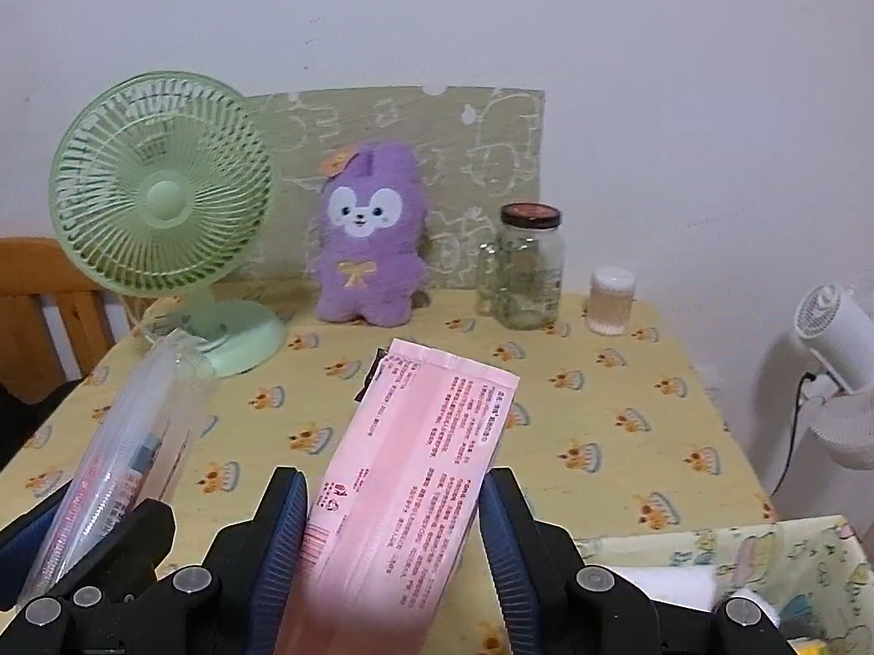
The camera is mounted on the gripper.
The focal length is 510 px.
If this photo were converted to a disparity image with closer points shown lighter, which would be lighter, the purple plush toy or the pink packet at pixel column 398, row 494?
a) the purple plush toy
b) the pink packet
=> b)
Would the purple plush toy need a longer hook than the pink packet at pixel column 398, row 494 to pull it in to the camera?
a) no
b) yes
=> b)
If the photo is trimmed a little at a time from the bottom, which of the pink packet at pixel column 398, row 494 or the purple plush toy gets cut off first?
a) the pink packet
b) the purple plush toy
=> a)
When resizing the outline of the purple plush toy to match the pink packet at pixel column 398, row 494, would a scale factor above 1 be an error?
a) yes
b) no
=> a)
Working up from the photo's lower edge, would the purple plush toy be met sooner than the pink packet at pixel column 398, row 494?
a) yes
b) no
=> b)
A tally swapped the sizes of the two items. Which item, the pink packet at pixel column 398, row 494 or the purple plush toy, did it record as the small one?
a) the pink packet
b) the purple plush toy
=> b)
